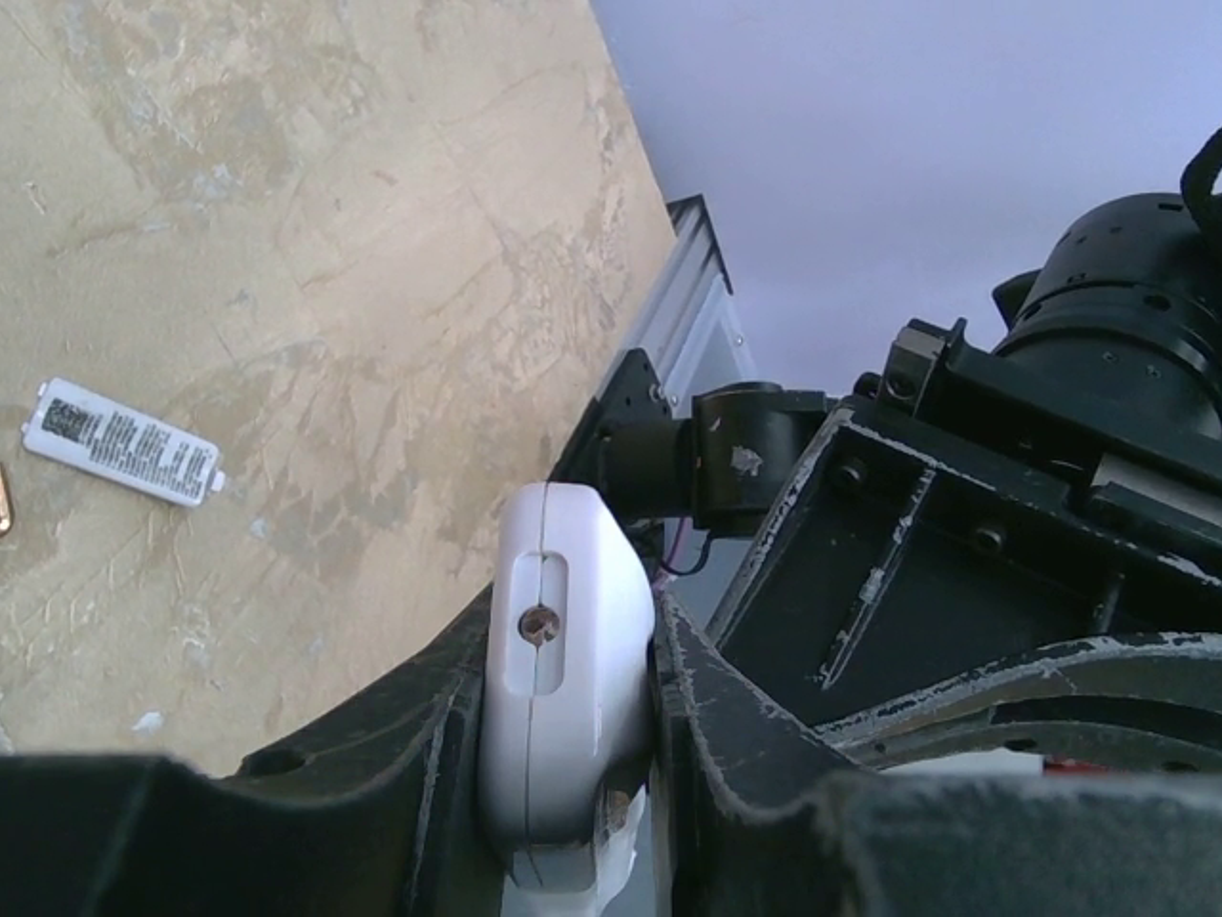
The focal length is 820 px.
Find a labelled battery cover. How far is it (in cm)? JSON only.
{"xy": [121, 442], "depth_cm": 26.4}
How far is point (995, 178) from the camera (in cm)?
63.1
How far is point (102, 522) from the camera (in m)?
0.259
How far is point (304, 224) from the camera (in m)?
0.340
